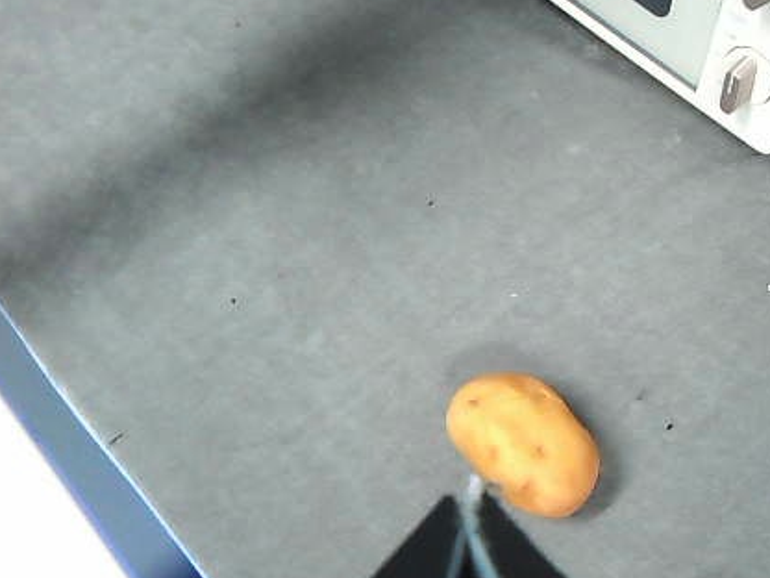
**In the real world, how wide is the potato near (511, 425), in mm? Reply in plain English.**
Side to side, the width of the potato near (511, 425) is about 58 mm.

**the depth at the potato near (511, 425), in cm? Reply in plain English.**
The depth of the potato near (511, 425) is 43.9 cm.

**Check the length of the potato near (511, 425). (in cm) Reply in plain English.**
Taking its longest dimension, the potato near (511, 425) measures about 8.8 cm.

